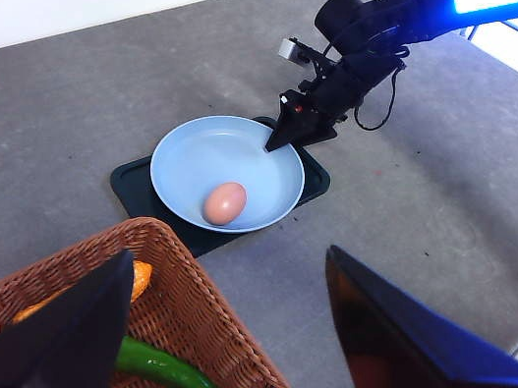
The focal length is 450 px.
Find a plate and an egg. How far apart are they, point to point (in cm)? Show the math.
Plate: at (211, 151), depth ≈ 64.3 cm
Egg: at (225, 203), depth ≈ 54.6 cm
Gap across the image ≈ 6.8 cm
Depth gap = 64.3 - 54.6 = 9.7 cm
Straight-line distance = √(gap across the image² + depth gap²) = √(6.8² + 9.7²) = 11.8 cm
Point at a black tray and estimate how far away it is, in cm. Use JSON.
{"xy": [131, 184], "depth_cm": 58.7}
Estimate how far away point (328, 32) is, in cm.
54.2
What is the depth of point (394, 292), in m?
0.10
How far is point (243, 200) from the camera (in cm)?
56.3
